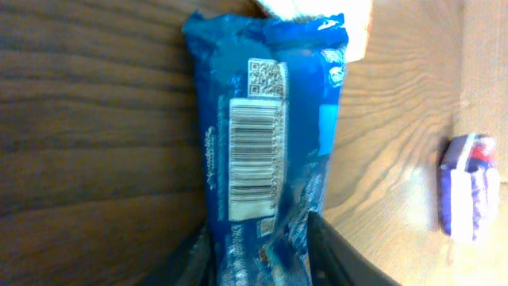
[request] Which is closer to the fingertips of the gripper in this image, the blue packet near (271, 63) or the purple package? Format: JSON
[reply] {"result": "blue packet"}
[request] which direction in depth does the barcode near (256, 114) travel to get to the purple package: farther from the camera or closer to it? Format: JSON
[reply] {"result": "farther"}
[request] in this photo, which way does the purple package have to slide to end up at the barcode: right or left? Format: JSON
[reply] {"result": "left"}
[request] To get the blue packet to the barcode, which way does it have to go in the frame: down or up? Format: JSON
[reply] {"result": "down"}
